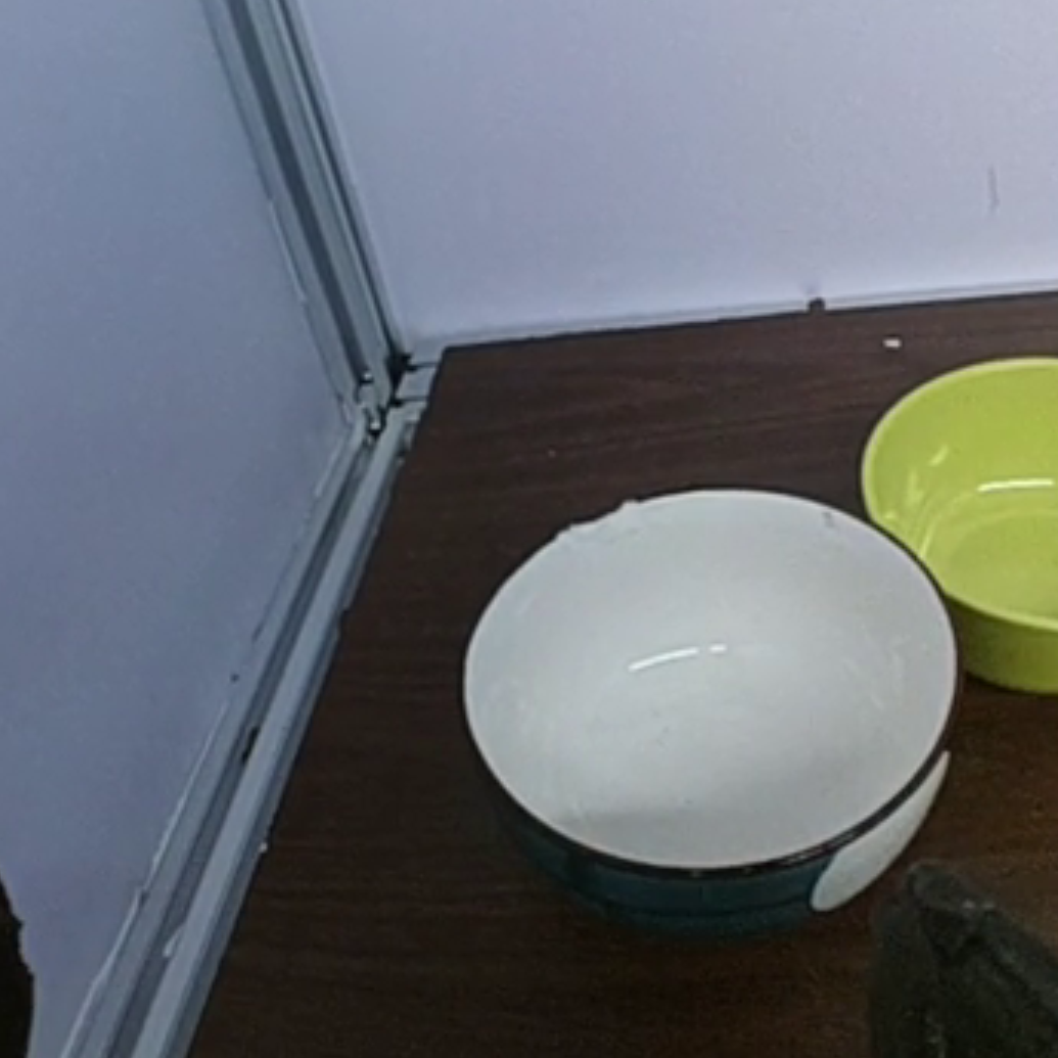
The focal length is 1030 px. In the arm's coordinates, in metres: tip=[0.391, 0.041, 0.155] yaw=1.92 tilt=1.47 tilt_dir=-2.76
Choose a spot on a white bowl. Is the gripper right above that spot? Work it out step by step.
White bowl: at (713, 694)
Spot straight below the gripper: below the picture
Gap right in the picture ≈ 0.043 m
Gap up in the picture ≈ 0.130 m
Picture right, in the arm's axes = (cos(yaw), sin(yaw)) = (cos(1.92), sin(1.92)) = (-0.342, 0.940)
Picture up, in the arm's axes = (-sin(yaw), cos(yaw)) = (-0.940, -0.342)
Move = gap right × picture right + gap up × picture up = 0.043 × (-0.342, 0.940) + 0.130 × (-0.940, -0.342) = (-0.137, -0.004) m
Goal = tip + move = (0.391, 0.041) + (-0.137, -0.004) = (0.254, 0.037) m
Length of the move = √((-0.137)² + (-0.004)²) = 0.137 m
Lined up (within 0.02 m)? 0.137 ≥ 0.02, so no
